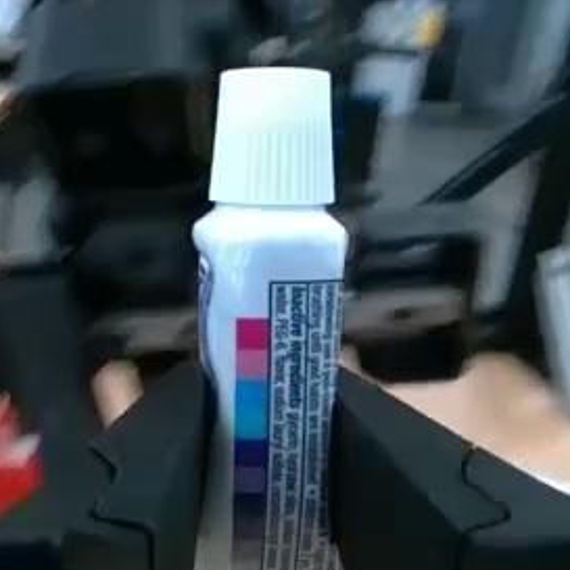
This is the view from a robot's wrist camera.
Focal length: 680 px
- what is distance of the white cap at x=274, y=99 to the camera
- 86 mm
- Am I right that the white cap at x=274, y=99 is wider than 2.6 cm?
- no
